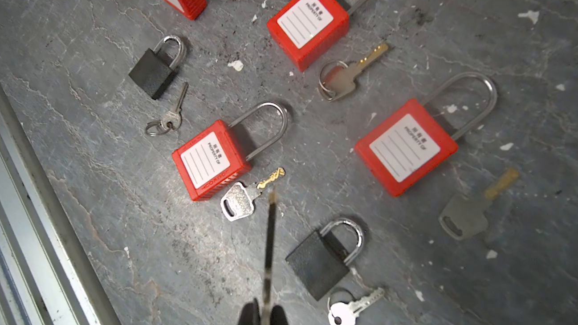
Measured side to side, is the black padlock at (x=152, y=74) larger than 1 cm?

yes

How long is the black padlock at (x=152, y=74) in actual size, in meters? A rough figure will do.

0.05 m

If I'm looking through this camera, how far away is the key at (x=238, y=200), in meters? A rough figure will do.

0.22 m

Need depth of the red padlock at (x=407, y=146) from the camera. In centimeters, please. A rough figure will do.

18 cm

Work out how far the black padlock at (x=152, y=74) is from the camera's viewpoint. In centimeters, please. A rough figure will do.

25 cm

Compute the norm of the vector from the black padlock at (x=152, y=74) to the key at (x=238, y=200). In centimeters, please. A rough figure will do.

12 cm

